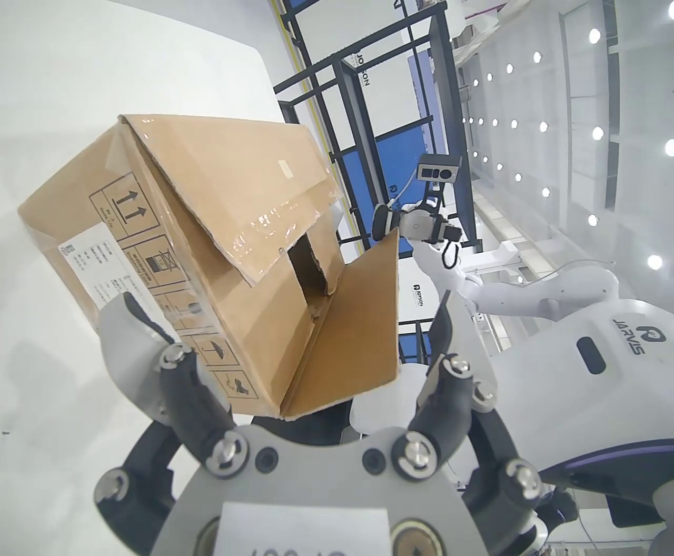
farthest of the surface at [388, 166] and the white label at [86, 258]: The surface at [388, 166].
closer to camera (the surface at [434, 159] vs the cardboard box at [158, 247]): The cardboard box at [158, 247].
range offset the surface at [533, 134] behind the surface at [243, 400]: 4.320 m.
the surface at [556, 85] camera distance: 3.721 m.
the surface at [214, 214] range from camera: 0.153 m.
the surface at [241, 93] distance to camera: 0.515 m.
